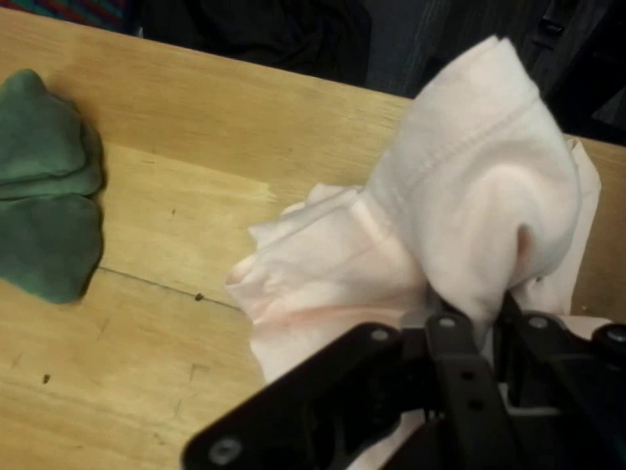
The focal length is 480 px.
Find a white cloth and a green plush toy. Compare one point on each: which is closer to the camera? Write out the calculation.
White cloth: at (468, 216), depth ≈ 14.1 cm
Green plush toy: at (30, 147), depth ≈ 26.7 cm
Comparison: 14.1 < 26.7
Closer to the camera: white cloth
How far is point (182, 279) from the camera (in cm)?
29.1
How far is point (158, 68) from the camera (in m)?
0.294
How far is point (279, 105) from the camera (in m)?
0.283
